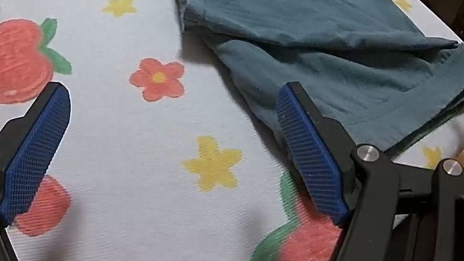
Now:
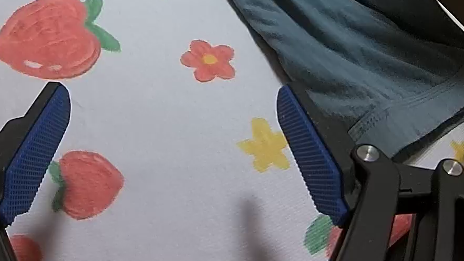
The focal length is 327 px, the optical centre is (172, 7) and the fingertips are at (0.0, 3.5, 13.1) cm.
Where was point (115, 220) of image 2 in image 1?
[62, 237]
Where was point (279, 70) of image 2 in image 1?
[230, 86]
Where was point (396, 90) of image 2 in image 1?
[358, 100]
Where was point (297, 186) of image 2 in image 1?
[243, 204]
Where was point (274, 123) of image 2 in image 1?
[223, 139]
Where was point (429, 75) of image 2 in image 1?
[398, 81]
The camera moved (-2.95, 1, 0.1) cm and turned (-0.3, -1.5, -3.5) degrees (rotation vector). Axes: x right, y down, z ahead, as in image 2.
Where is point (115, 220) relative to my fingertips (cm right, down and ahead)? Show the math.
Same point in image 1: (62, 237)
Lens distortion: too large to triangulate
Depth ≈ 11.8 cm
Right of the camera ≈ -2.5 cm
Down from the camera ≈ 9.2 cm
Offset = (right, down, depth) - fingertips = (-2.5, 9.2, 11.8) - (0.0, 3.5, 13.1) = (-2.5, 5.7, -1.3) cm
Between the fingers? no
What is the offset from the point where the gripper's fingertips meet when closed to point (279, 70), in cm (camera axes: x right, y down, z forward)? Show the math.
Same point in image 1: (230, 86)
Lens distortion: too large to triangulate
Depth ≈ 19.9 cm
Right of the camera ≈ 6.9 cm
Down from the camera ≈ 4.1 cm
Offset = (right, down, depth) - fingertips = (6.9, 4.1, 19.9) - (0.0, 3.5, 13.1) = (6.9, 0.6, 6.8) cm
Between the fingers? no
